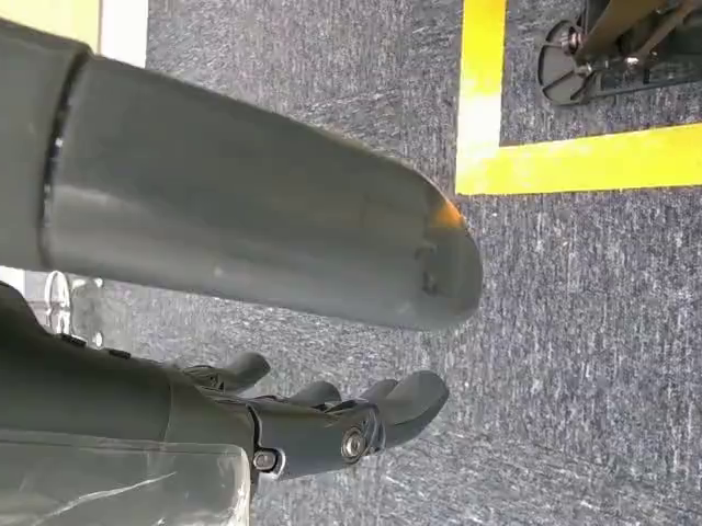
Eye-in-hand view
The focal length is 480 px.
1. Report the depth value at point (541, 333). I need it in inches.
25.9 in
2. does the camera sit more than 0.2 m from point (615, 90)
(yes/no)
yes
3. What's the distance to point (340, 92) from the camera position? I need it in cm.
88.8 cm
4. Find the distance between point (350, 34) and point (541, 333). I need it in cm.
60.9 cm
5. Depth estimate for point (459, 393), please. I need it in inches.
29.2 in
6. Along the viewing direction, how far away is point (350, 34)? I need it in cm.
86.5 cm
